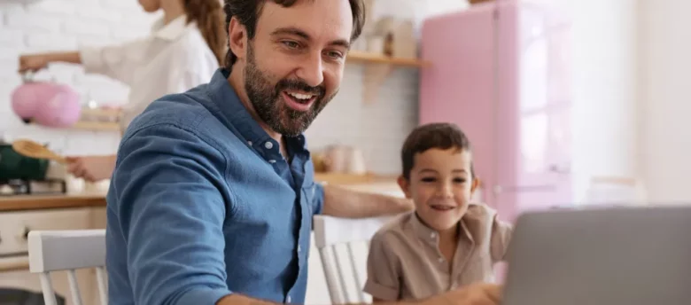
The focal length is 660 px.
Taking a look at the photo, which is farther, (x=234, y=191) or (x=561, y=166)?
(x=561, y=166)

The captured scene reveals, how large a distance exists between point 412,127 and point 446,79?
405mm

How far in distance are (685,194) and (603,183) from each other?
822mm

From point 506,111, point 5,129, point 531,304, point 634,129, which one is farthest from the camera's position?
point 634,129

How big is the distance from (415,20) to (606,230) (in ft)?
12.4

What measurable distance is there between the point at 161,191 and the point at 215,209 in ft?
0.25

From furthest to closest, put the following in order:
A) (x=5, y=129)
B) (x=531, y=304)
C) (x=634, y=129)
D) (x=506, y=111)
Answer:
(x=634, y=129), (x=506, y=111), (x=5, y=129), (x=531, y=304)

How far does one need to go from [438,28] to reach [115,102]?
1.96 meters

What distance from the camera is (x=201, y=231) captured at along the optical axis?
744 millimetres

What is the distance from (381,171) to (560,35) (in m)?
1.28

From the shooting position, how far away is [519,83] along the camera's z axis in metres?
3.52

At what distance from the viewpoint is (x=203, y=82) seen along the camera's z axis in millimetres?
1709

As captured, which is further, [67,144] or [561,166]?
[561,166]

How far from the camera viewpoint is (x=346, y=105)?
3764 mm

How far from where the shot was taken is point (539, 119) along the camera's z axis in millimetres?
3645

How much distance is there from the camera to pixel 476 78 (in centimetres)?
371

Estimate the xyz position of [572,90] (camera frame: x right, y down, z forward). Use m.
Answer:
(1.60, -0.43, 4.63)

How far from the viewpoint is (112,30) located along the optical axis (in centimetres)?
281

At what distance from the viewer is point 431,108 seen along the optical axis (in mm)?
3961

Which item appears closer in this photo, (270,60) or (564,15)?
(270,60)

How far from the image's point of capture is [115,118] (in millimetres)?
2711

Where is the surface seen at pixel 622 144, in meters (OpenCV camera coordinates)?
(2.11, -0.06, 5.01)

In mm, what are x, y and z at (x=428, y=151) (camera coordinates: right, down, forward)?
(168, -3, 1332)
